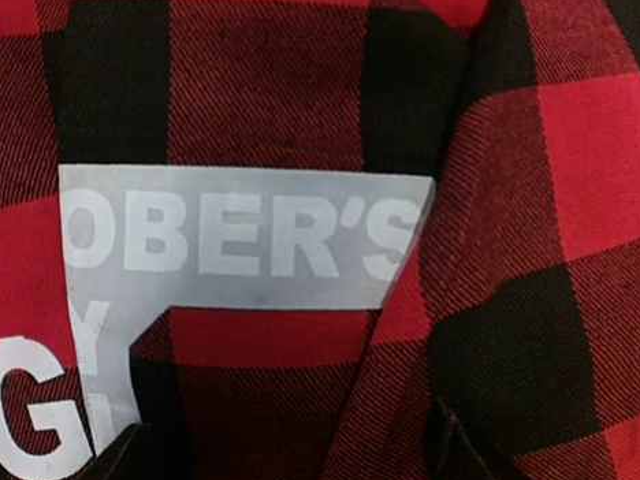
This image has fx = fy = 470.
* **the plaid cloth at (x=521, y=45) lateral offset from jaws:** 2.1 inches right
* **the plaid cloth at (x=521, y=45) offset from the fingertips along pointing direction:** 1.6 inches
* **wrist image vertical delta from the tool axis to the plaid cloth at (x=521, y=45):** 3.1 inches up
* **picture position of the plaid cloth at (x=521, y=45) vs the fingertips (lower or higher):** higher
